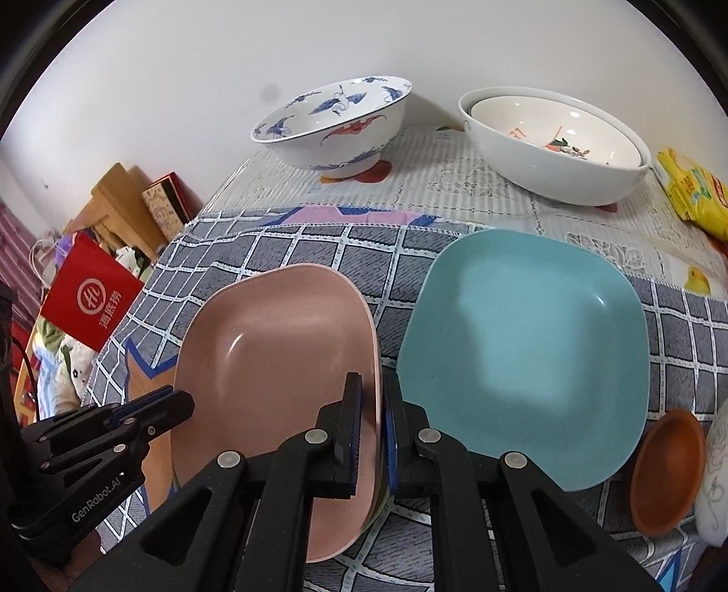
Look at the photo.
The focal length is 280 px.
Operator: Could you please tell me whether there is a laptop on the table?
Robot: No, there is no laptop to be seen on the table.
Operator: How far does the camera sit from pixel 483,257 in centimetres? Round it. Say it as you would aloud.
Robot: seventeen centimetres
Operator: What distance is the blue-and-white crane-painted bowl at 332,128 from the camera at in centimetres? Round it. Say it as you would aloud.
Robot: nineteen centimetres
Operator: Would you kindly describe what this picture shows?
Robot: A black robotic gripper is at a pink plate on a table with a dark checked cloth, with a teal plate, a small brown dish and two patterned bowls nearby.
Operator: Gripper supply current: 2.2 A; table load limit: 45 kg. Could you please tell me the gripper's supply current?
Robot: 2.2 A
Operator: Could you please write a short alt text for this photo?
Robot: A black gripper holds the edge of a pink plate beside a teal plate on a cloth-covered table.
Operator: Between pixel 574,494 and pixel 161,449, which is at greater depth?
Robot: pixel 161,449
